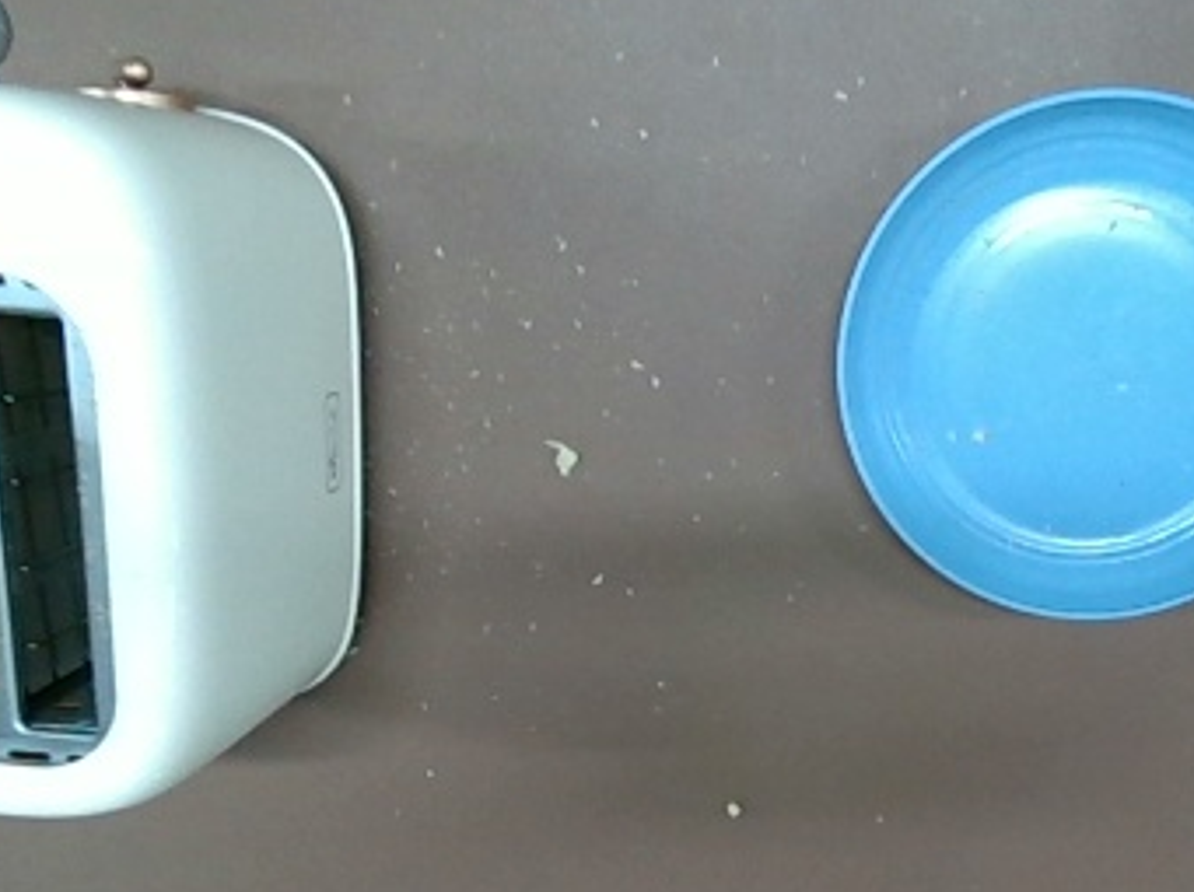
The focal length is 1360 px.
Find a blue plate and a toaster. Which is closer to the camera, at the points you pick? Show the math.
Blue plate: at (1104, 313), depth ≈ 52.2 cm
Toaster: at (113, 260), depth ≈ 38.1 cm
Comparison: 38.1 < 52.2
Closer: toaster
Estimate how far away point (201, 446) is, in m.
0.410
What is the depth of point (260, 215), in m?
0.450
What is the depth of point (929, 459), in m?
0.538
